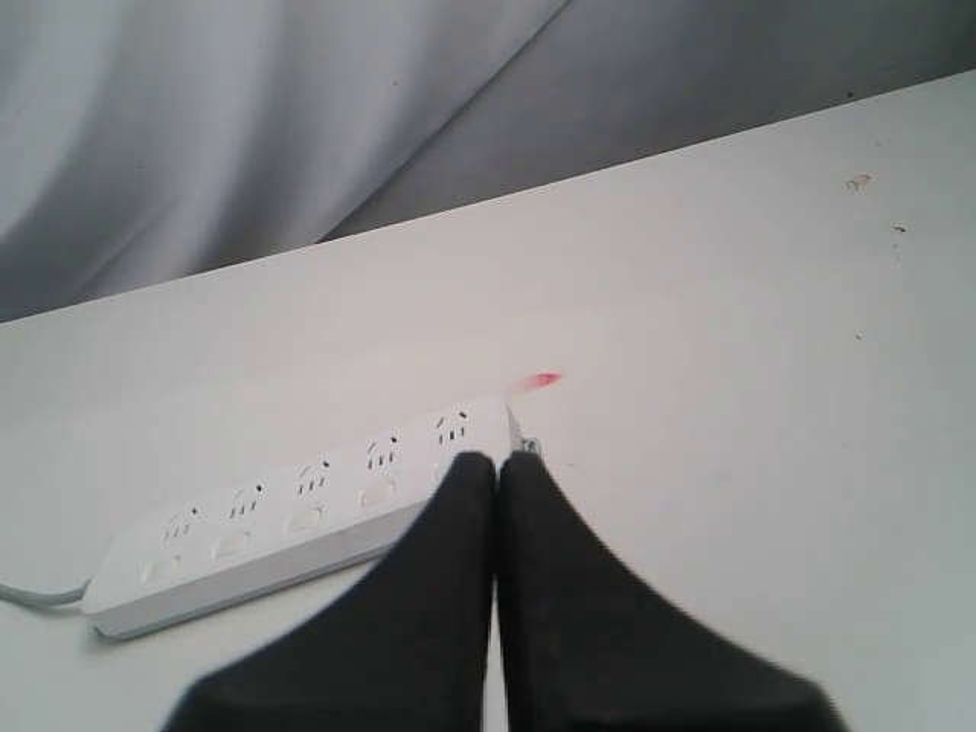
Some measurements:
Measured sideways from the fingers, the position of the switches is 0.092 m to the left.
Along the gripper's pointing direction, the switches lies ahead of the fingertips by 0.233 m.
